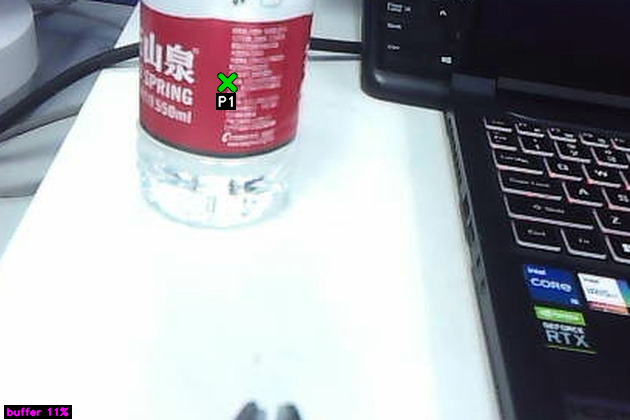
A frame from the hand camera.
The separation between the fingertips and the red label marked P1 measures 15.8 cm.
